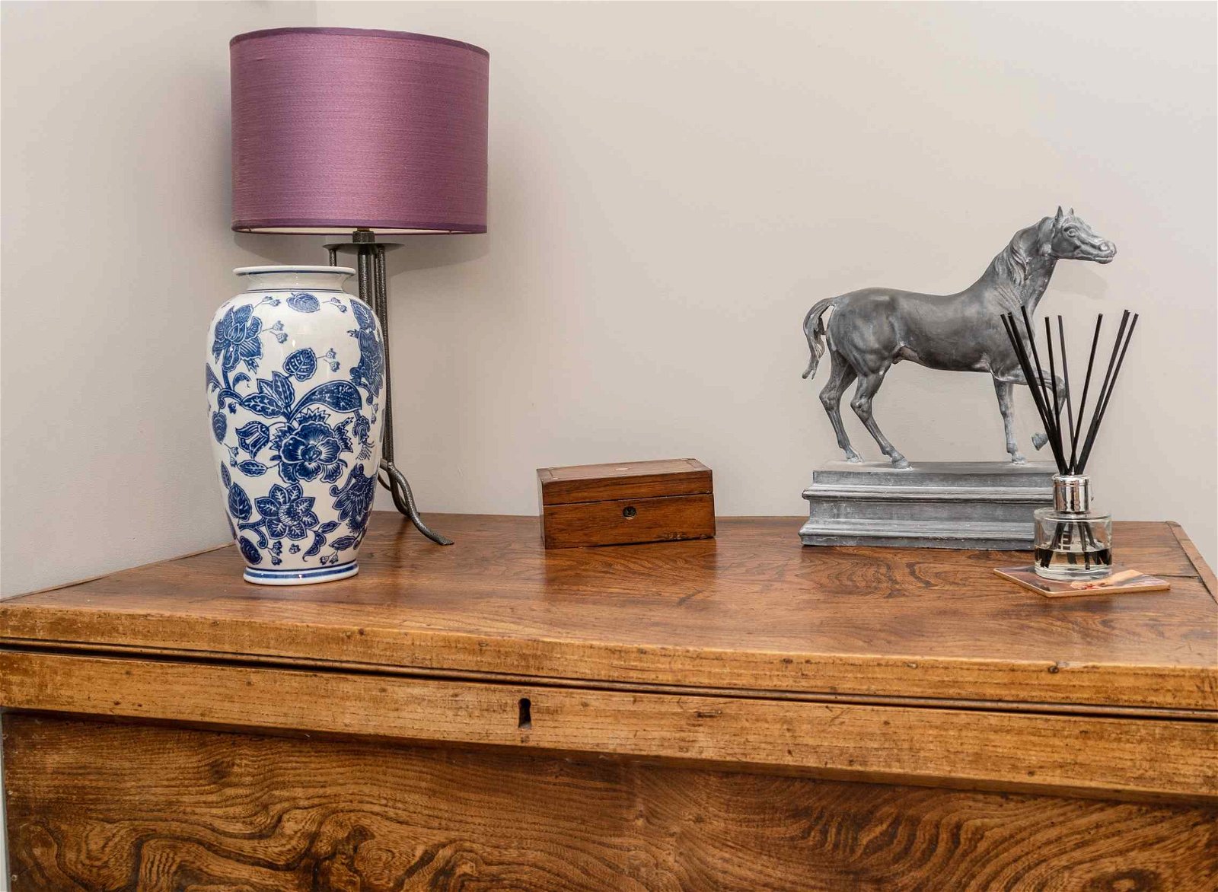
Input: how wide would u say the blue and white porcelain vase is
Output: 0.15 metres.
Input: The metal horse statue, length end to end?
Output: 0.32 metres.
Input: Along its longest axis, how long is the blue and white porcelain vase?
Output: 0.28 metres.
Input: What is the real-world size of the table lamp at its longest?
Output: 0.51 metres.
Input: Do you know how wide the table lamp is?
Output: 0.25 metres.
